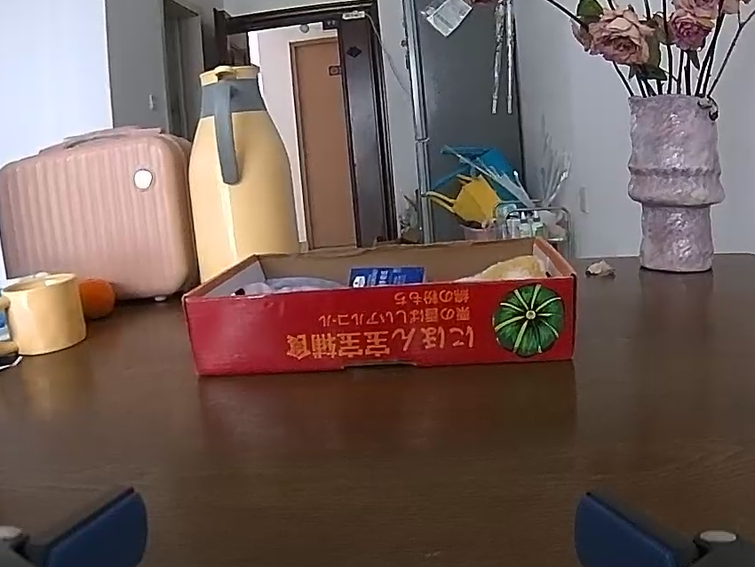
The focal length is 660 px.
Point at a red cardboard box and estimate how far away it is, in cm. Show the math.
Pixel: (442, 320)
Edges: (185, 314), (575, 299)
Apparent size = √((575 - 185)² + (314 - 299)²) = 390 px
Real size ≈ 33.4 cm
Depth = focal length · real size / apparent size = 660 · 33.4 / 390 = 56.5 cm
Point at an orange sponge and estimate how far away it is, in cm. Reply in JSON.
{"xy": [97, 296], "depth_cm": 84.4}
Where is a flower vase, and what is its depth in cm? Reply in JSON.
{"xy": [674, 168], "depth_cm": 78.6}
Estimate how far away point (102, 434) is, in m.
0.463
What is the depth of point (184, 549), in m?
0.309
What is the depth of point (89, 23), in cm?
277.9
